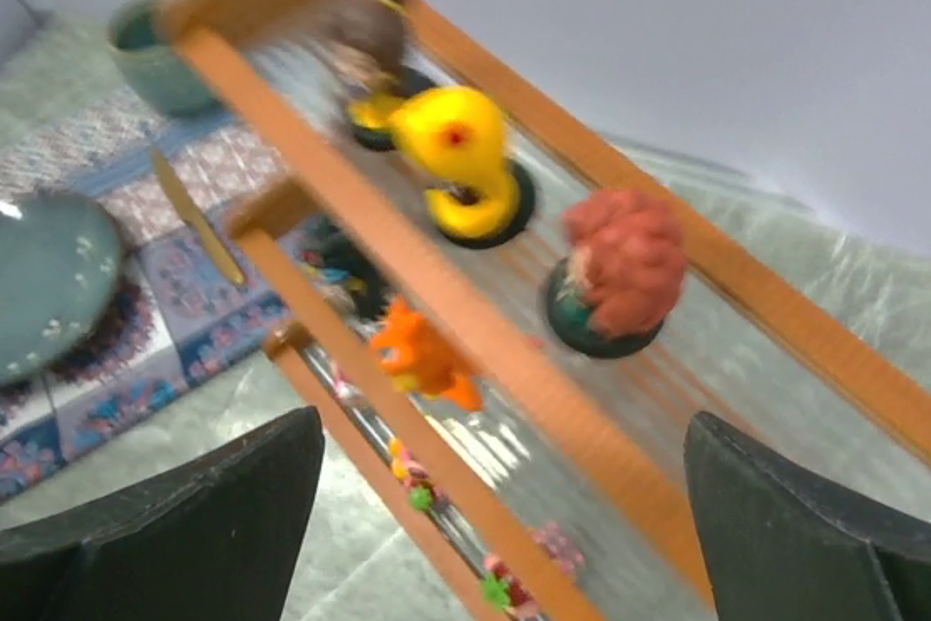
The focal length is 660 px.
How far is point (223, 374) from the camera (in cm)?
57.6
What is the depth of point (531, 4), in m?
0.545
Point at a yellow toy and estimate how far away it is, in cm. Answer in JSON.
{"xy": [447, 129], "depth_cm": 21.0}
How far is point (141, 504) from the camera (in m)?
0.089
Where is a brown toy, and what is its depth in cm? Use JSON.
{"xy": [612, 295], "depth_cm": 19.9}
